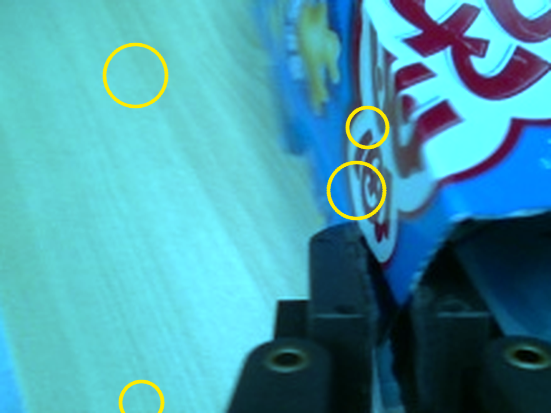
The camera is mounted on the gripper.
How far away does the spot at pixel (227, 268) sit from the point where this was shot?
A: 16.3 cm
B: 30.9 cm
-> A
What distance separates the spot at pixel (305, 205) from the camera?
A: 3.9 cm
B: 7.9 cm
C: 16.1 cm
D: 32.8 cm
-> C
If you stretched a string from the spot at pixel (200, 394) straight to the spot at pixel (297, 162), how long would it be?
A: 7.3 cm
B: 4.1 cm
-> A
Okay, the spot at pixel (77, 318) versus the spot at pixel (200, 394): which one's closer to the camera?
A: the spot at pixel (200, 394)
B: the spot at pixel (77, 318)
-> A
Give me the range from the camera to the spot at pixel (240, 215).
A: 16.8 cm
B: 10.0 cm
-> A
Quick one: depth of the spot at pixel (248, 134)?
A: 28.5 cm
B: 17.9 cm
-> B
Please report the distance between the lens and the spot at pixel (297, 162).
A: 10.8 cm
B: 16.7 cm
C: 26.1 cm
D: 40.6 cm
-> B
